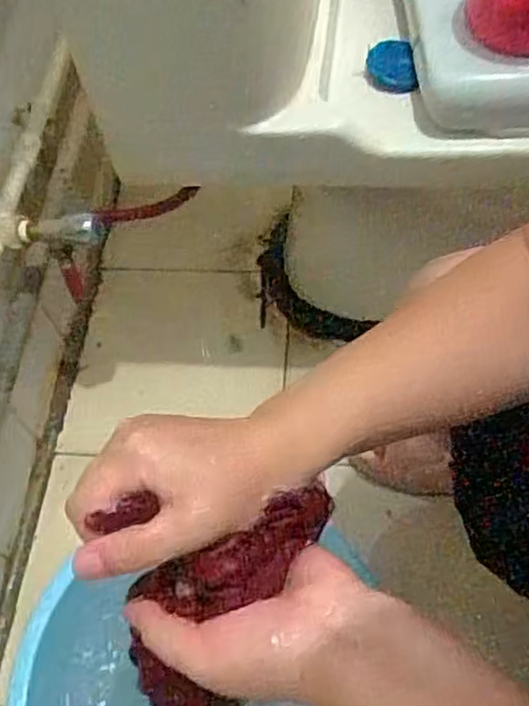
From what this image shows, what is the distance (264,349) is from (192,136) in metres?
0.379

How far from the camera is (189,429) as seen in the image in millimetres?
357

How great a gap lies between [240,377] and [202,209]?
26.7 centimetres

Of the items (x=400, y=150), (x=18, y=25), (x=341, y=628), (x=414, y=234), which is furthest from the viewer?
(x=18, y=25)

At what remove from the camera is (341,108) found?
24.19 inches

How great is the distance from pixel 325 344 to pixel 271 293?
0.366 ft

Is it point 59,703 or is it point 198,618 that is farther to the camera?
point 59,703

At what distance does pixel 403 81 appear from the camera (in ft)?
2.065

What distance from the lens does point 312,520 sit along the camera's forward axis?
0.370 m

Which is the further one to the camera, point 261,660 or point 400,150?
point 400,150

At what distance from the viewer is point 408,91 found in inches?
24.87

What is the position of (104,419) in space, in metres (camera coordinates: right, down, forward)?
(-0.218, 0.090, 0.956)

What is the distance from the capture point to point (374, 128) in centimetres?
60.2

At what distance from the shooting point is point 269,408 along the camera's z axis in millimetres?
387

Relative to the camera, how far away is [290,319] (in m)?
1.001

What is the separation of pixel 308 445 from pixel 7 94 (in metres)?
0.741

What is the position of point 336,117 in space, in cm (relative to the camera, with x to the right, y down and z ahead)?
(6.4, -21.0, 60.6)

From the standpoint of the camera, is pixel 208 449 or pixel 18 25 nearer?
pixel 208 449

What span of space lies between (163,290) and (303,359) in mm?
265

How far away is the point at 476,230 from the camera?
65.7 centimetres

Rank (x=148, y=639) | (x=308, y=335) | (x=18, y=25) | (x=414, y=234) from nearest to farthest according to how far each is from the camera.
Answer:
(x=148, y=639), (x=414, y=234), (x=18, y=25), (x=308, y=335)

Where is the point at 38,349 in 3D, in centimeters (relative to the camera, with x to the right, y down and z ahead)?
(-31.8, -0.6, 98.7)

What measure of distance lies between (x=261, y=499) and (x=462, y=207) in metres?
0.401
